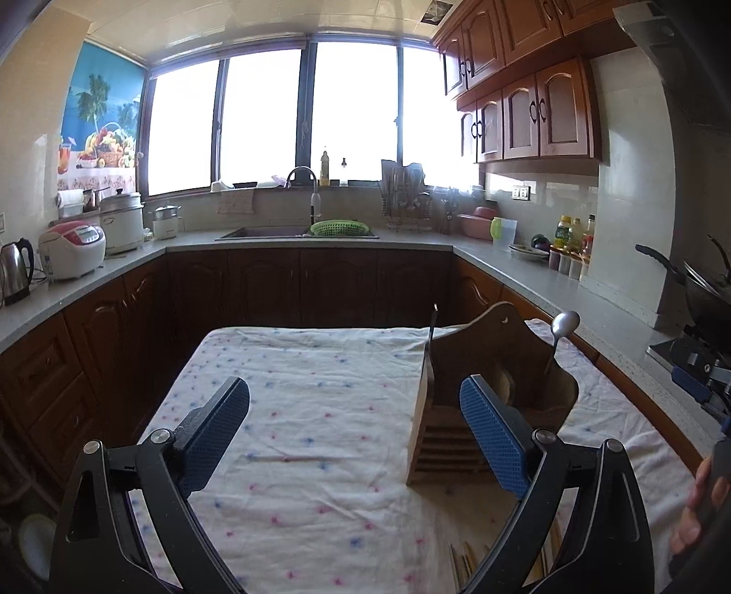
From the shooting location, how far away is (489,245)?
1.344m

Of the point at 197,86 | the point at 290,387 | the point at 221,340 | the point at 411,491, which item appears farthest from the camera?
the point at 197,86

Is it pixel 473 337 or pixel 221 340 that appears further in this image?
pixel 221 340

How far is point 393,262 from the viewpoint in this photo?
1.277 metres

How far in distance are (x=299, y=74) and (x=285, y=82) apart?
0.112 metres

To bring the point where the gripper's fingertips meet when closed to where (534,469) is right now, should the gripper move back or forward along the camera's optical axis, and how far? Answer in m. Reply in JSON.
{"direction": "back", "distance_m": 0.073}

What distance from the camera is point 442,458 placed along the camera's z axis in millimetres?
222

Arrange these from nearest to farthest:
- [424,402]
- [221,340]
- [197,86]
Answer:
[424,402] → [221,340] → [197,86]

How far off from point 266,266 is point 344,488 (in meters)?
1.137

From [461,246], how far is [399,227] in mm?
443

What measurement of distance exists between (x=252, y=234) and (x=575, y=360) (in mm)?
1611

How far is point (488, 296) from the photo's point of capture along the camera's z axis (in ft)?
3.079

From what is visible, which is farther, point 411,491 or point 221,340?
point 221,340

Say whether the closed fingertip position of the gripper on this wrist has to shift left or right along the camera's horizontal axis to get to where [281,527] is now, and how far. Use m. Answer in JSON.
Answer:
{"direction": "left", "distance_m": 0.064}

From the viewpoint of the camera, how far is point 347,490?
237 millimetres

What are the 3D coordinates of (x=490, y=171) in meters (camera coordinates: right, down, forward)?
(0.998, -0.922, 1.699)

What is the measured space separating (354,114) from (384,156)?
373mm

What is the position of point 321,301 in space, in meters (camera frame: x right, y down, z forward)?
(-0.144, 0.006, 1.330)

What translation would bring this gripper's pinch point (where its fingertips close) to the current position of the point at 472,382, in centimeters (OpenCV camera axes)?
(4.9, -0.2, -2.8)

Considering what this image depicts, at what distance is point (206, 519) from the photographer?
0.181 m

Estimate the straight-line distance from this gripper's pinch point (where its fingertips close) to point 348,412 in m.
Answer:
0.248

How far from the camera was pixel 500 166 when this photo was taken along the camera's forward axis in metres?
1.406

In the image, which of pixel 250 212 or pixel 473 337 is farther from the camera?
pixel 250 212

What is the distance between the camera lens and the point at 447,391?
0.243m

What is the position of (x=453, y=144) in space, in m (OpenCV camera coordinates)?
(0.724, -1.109, 1.702)

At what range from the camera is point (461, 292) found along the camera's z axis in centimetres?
115.7

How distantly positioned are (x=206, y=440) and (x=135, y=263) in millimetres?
1259
